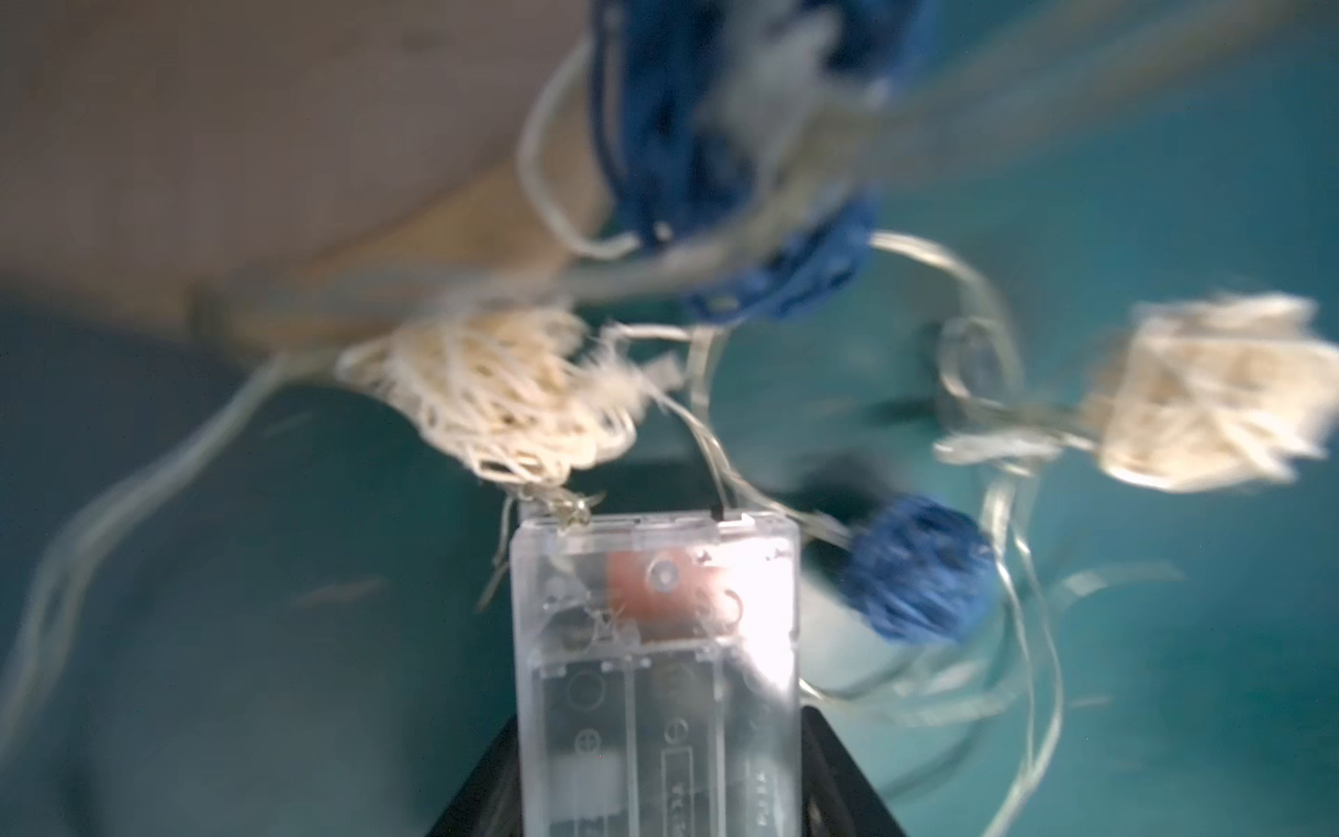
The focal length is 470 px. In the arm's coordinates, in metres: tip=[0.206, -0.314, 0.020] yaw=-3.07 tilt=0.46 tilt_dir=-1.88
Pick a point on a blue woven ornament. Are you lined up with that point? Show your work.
Blue woven ornament: at (918, 577)
Going straight down, the gripper lands at: (662, 712)
Gap right in the image ≈ 0.054 m
Gap up in the image ≈ 0.024 m
Image right, in the arm's axes = (cos(yaw), sin(yaw)) = (cos(-3.07), sin(-3.07)) = (-0.997, -0.072)
Image up, in the arm's axes = (-sin(yaw), cos(yaw)) = (0.072, -0.997)
Move = gap right · image right + gap up · image up = 0.054 · (-0.997, -0.072) + 0.024 · (0.072, -0.997) = (-0.052, -0.028) m
Goal = tip + move = (0.206, -0.314) + (-0.052, -0.028) = (0.154, -0.342) m
Distance to move = √((-0.052)² + (-0.028)²) = 0.059 m
Lined up (within 0.02 m)? 0.059 ≥ 0.02, so no
